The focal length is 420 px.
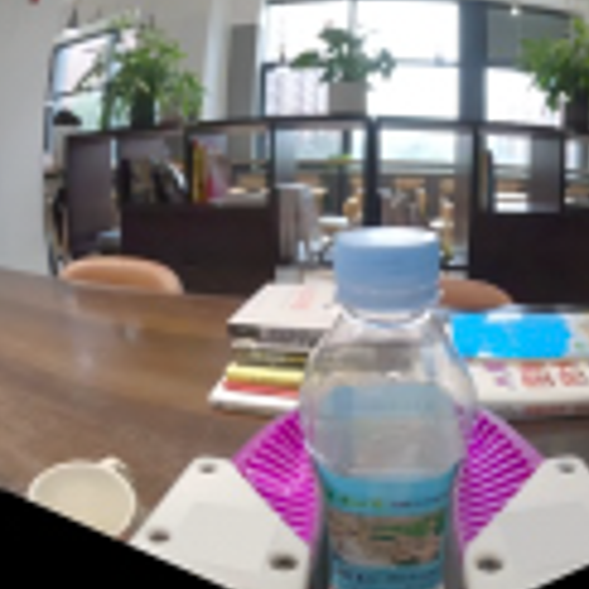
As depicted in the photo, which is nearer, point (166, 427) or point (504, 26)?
point (166, 427)

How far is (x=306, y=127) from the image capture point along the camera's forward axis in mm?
1735

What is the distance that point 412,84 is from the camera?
5.287 metres

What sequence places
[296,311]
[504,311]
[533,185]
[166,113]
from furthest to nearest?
[166,113], [533,185], [504,311], [296,311]

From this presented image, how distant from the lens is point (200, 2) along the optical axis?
4886mm

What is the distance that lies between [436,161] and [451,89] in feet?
3.666

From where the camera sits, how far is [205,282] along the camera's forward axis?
70.19 inches

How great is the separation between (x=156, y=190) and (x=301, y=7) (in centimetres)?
523.7

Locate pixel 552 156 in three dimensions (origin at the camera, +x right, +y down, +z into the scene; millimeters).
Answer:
(1012, -530, 1382)

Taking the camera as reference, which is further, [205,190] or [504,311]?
[205,190]

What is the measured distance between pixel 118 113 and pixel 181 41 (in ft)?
14.139

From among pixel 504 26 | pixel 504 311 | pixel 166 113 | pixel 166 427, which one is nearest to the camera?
pixel 166 427

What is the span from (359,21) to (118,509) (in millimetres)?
6483

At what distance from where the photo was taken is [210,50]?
5.140 m

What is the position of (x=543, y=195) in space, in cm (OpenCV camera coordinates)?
(104.0, -40.0, 152.4)

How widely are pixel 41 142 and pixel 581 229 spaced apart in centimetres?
337.5

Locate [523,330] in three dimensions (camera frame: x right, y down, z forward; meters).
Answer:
(0.331, 0.063, 0.556)

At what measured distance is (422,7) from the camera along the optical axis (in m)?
4.883

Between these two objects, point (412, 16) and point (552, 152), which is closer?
point (552, 152)

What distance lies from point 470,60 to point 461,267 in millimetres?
5089

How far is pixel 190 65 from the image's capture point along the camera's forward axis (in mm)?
5189

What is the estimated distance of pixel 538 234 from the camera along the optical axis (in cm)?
138.2

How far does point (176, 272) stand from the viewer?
179.7 centimetres
